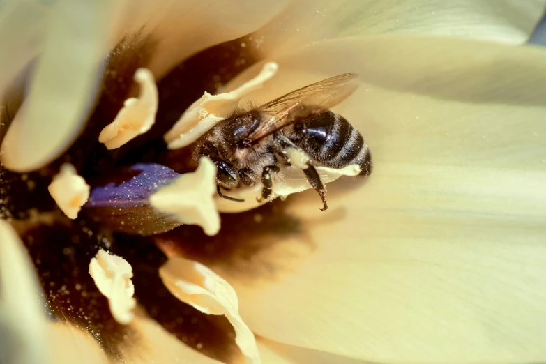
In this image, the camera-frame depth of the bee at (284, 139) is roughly 7.1 cm.
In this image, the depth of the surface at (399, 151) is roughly 7.6 cm.
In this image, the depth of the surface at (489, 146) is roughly 7.4 cm.
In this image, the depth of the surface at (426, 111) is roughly 7.5 cm.
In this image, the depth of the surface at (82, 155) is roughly 7.6 cm.
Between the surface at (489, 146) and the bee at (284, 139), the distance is 1.5 cm.
